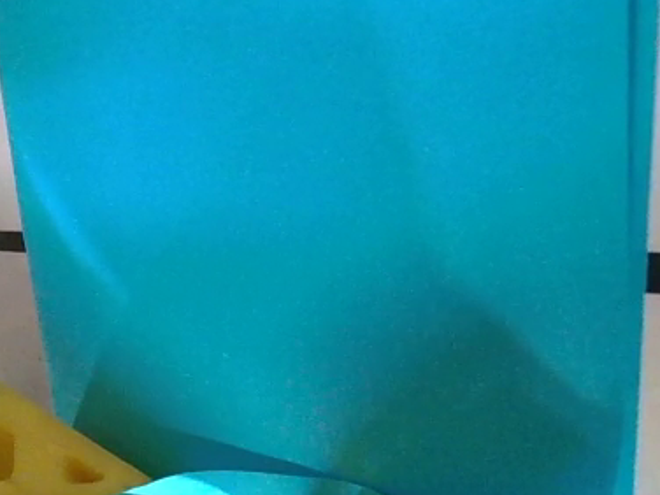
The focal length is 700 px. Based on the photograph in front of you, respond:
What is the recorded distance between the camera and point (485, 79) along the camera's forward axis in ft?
0.248

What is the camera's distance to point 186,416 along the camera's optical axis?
10.6 centimetres

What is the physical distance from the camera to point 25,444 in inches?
3.92

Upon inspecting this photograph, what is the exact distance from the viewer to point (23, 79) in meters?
0.121

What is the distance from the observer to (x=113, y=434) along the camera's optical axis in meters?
0.117

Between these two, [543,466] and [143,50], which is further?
[143,50]

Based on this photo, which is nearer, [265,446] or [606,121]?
[606,121]

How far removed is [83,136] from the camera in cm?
11.4

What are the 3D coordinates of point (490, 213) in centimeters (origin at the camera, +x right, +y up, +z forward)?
(1.7, 0.4, 7.6)

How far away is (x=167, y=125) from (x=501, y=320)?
56mm

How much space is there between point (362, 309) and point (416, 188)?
1.7cm

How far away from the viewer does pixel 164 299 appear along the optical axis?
0.350ft

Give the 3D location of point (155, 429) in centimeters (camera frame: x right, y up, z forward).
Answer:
(-2.9, -3.0, 11.1)

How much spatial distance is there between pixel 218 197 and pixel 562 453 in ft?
0.182

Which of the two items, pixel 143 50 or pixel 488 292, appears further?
pixel 143 50

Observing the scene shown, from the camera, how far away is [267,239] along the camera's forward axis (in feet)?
0.308

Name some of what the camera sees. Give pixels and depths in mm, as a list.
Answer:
- paper (330, 167): 87 mm
